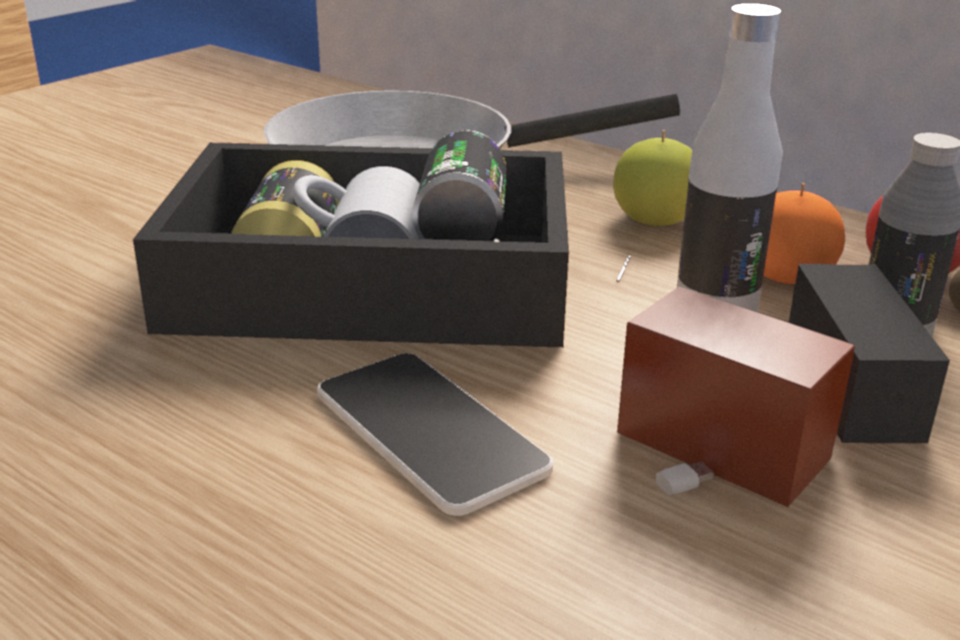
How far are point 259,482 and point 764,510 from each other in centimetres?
29.0

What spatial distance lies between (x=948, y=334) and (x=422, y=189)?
40.0 centimetres

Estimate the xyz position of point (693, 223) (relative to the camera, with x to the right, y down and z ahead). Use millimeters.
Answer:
(147, -67, 734)

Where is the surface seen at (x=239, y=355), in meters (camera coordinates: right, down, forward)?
(-0.168, 0.025, 0.743)

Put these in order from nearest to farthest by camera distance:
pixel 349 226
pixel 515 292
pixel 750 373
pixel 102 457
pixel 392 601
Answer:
pixel 392 601, pixel 750 373, pixel 102 457, pixel 515 292, pixel 349 226

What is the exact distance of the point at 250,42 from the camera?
478.9 centimetres

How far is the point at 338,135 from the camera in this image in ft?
3.689

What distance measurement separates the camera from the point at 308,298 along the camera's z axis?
748 mm

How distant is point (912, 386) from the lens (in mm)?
640

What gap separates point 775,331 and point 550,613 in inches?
8.46

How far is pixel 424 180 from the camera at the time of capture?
0.783 metres

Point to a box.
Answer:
(733, 392)

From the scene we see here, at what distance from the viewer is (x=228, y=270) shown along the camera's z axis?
2.428ft

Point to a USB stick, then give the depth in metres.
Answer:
(683, 477), 0.611 metres

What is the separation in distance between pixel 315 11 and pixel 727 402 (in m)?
5.089

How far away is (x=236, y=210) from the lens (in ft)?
3.022

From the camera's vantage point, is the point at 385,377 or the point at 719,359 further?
the point at 385,377

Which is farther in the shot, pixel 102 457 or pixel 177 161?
pixel 177 161

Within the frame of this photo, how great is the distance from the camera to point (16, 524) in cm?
58.3
